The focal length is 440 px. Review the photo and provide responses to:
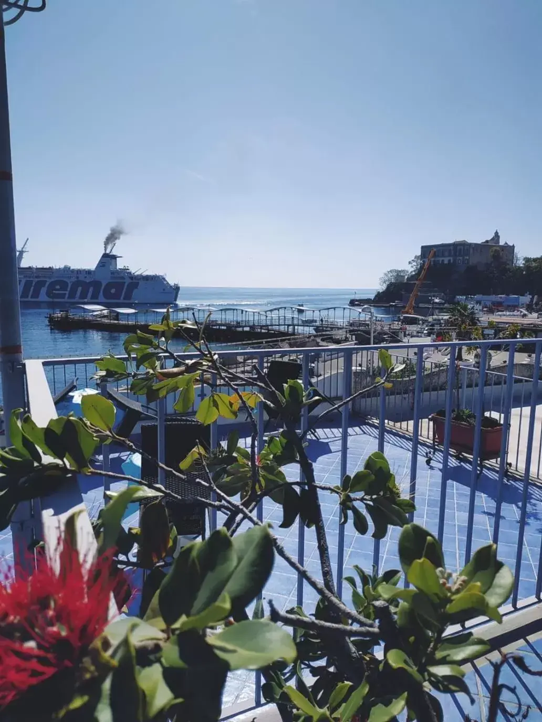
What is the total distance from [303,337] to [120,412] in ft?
41.1

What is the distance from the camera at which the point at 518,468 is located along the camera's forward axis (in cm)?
488

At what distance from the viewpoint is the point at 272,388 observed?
3.18 feet

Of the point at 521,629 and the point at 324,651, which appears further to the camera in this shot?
the point at 521,629

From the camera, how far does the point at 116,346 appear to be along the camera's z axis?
33875mm

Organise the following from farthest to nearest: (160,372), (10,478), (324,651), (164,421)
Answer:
(164,421), (160,372), (324,651), (10,478)

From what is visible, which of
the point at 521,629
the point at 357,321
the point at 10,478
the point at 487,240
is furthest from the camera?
the point at 487,240

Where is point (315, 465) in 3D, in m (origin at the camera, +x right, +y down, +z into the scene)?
(0.52, 1.22, 5.11)

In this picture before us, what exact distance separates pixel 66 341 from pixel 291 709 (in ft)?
121

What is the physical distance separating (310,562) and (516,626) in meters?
1.79

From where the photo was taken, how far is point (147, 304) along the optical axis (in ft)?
164

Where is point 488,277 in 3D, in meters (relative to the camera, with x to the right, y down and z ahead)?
(28.10, -10.74, 56.78)

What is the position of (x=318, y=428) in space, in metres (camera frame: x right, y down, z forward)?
(0.67, 0.97, 6.30)

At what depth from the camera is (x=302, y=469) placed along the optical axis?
0.91 meters

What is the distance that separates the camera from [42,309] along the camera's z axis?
1852 inches

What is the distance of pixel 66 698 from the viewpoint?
10.7 inches

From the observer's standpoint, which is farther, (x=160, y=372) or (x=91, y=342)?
(x=91, y=342)

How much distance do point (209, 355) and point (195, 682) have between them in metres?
0.68

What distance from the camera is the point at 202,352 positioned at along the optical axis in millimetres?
958

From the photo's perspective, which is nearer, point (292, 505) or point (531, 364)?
point (292, 505)

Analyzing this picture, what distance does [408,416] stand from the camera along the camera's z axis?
278 inches

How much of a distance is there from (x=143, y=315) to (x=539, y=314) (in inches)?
1439

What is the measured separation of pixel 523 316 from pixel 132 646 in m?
34.4
